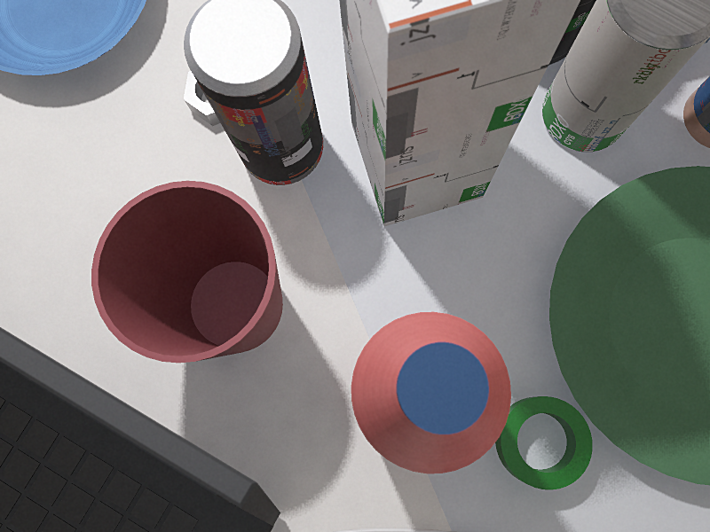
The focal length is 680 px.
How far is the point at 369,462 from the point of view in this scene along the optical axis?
39.5cm

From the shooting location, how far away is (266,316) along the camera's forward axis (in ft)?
1.06

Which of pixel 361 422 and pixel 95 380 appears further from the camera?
pixel 95 380

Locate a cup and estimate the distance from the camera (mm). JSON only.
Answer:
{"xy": [187, 274], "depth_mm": 398}

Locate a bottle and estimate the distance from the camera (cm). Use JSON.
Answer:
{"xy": [430, 393], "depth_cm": 22.4}

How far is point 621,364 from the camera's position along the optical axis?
398mm

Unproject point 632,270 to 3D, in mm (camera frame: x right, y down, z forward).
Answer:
(166, 3, 409)

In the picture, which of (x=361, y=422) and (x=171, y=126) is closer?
(x=361, y=422)

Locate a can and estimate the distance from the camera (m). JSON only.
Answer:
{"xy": [257, 85], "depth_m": 0.301}

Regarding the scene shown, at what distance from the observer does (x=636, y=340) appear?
401mm

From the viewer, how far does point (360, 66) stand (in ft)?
0.97

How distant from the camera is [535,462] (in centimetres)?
39.3

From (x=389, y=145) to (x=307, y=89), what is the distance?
72mm

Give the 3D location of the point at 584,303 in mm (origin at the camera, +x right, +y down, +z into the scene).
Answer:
(134, 22, 399)

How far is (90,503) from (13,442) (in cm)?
5.8

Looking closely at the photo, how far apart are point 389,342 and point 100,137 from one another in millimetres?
272

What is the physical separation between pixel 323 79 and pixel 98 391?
11.78 inches

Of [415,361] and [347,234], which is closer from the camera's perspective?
[415,361]

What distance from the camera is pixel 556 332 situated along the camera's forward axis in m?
0.39

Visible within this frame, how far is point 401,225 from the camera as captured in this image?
1.391 ft
